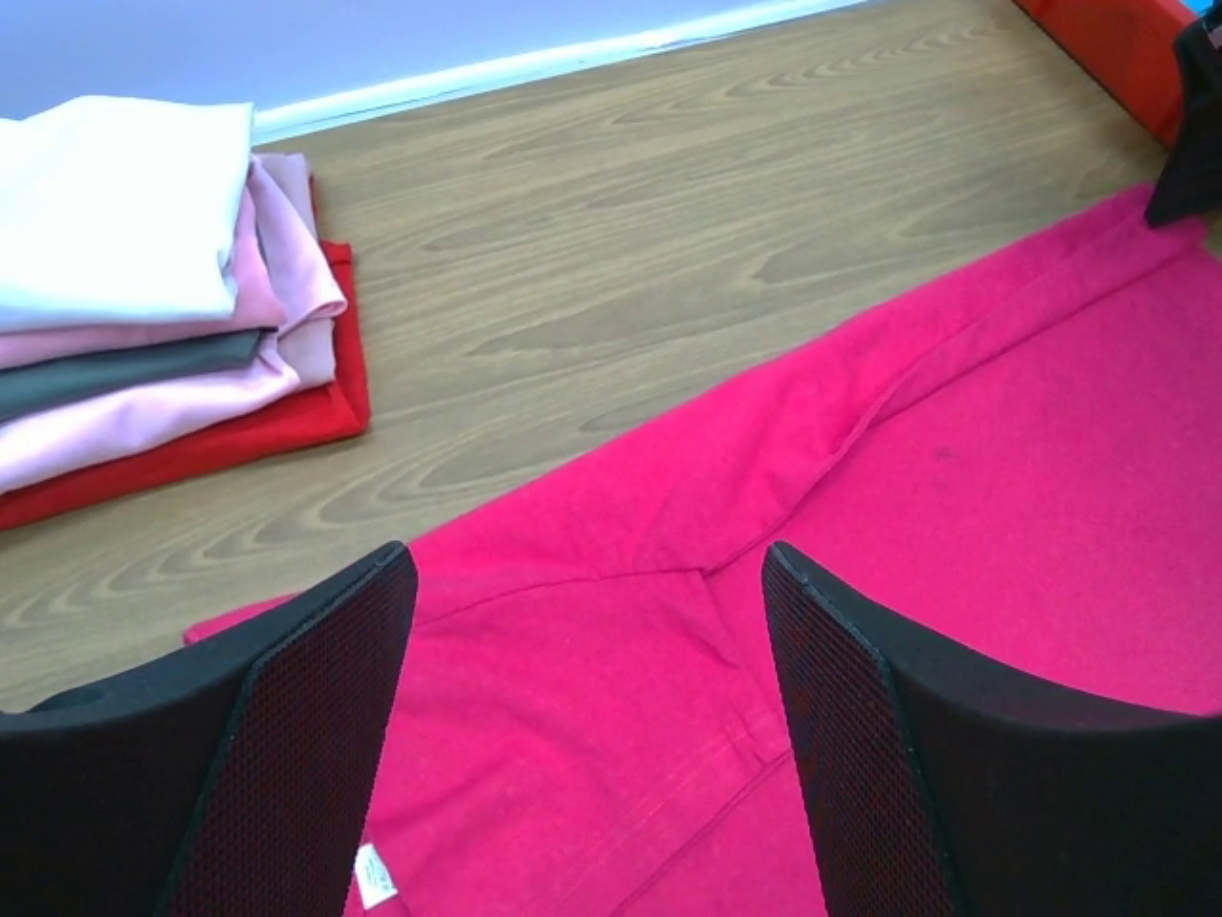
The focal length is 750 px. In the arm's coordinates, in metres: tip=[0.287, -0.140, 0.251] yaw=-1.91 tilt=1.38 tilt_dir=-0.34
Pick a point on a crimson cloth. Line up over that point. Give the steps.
Crimson cloth: at (990, 449)
Spot straight below the gripper: (604, 746)
Error right in the image ≈ 0.219 m
Error up in the image ≈ 0.157 m
Image right, in the arm's axes = (cos(yaw), sin(yaw)) = (cos(-1.91), sin(-1.91)) = (-0.333, -0.943)
Image up, in the arm's axes = (-sin(yaw), cos(yaw)) = (0.943, -0.333)
Move = error right · image right + error up · image up = 0.219 · (-0.333, -0.943) + 0.157 · (0.943, -0.333) = (0.075, -0.259) m
Goal = tip + move = (0.287, -0.140) + (0.075, -0.259) = (0.362, -0.399) m
Distance to move = √(0.075² + (-0.259)²) = 0.270 m
Lined up before the move (within 0.02 m)? 0.270 ≥ 0.02, so no
